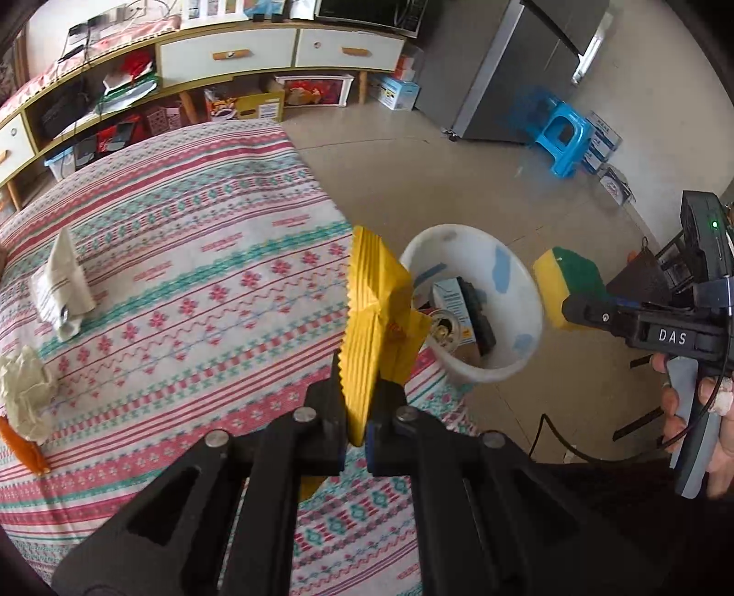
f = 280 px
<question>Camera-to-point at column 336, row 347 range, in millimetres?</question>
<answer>210 millimeters</answer>
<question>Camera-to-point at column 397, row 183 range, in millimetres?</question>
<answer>850 millimeters</answer>
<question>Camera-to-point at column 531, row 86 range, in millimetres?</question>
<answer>920 millimeters</answer>
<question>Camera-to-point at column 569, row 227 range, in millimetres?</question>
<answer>1050 millimeters</answer>
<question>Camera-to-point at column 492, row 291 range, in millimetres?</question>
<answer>368 millimeters</answer>
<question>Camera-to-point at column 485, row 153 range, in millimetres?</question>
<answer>1169 millimeters</answer>
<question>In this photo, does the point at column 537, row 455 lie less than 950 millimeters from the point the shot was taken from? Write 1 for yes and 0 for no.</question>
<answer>1</answer>
